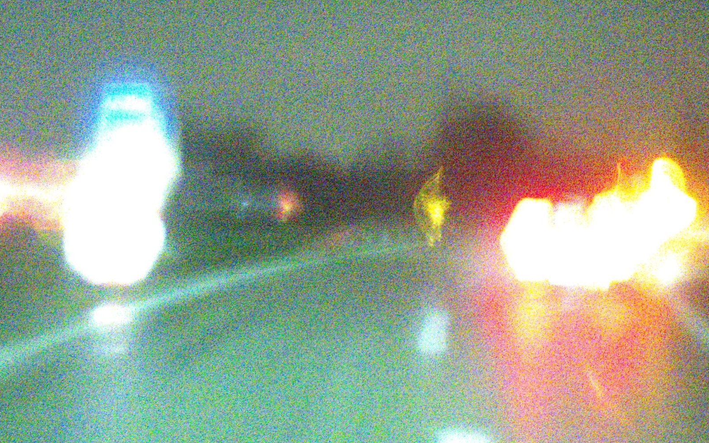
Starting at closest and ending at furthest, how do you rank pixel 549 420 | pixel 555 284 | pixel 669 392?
pixel 549 420 → pixel 669 392 → pixel 555 284

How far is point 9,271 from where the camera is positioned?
82.6 feet

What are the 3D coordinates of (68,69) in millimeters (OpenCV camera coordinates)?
(-4695, -2485, 25079)

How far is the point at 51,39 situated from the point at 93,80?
1068 mm

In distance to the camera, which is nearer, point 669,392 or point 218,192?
point 669,392

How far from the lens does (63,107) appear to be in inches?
1101

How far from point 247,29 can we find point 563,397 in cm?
1675

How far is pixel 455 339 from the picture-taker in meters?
17.7

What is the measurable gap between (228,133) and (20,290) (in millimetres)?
5612

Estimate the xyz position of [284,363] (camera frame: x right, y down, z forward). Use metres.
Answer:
(-0.68, 1.38, 15.00)

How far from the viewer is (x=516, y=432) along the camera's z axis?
10379 millimetres

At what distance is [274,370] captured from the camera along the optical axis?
1425 cm

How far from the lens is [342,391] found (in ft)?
42.0

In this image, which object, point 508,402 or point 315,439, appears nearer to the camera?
point 315,439

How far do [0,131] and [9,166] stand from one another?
9.45 feet

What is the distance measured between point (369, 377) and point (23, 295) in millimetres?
12132

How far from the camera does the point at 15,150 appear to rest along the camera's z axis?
2491 centimetres

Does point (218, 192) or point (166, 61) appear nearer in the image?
point (218, 192)

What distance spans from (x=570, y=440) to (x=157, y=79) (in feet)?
62.3

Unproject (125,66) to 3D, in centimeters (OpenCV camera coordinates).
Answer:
(-422, -284, 2810)

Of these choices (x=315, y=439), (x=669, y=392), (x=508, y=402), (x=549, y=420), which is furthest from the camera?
(x=669, y=392)

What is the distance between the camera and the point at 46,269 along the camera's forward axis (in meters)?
25.2

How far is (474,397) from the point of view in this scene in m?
12.6
